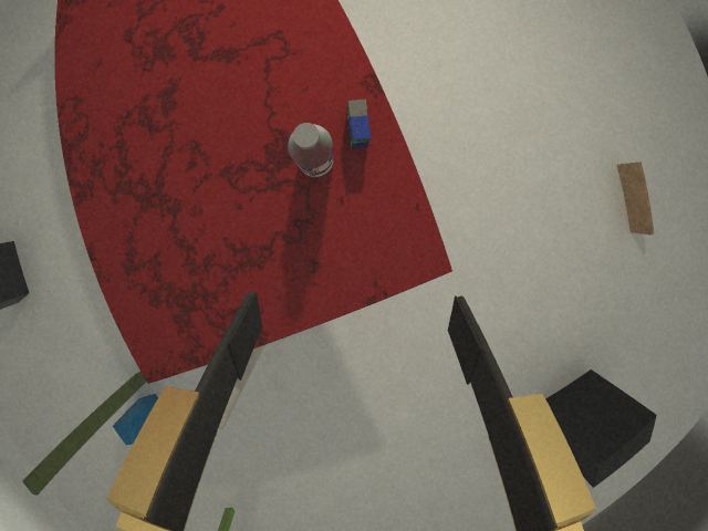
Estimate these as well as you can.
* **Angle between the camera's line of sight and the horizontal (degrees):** 80°
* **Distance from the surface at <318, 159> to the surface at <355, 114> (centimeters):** 12.2 centimetres
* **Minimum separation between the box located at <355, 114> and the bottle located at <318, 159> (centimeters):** 3.4 centimetres
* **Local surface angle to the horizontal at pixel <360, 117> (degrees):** 0°
